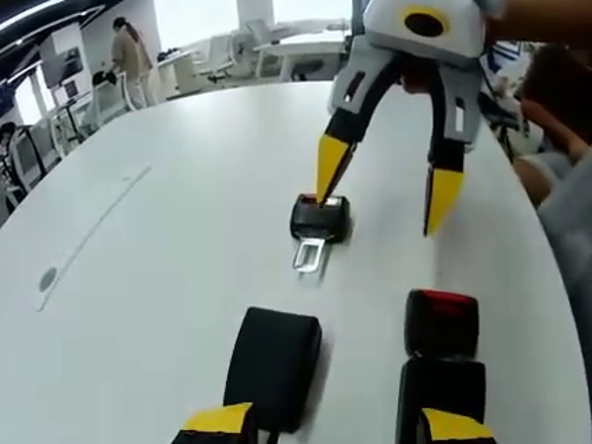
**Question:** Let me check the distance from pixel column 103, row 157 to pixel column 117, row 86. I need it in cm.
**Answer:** 223.3cm

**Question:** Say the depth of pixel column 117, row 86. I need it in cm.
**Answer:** 211.3cm

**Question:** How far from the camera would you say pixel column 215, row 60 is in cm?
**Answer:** 295.8cm

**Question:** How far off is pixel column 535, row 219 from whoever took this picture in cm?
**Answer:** 26.0cm

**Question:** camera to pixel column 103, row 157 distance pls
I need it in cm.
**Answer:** 57.7cm

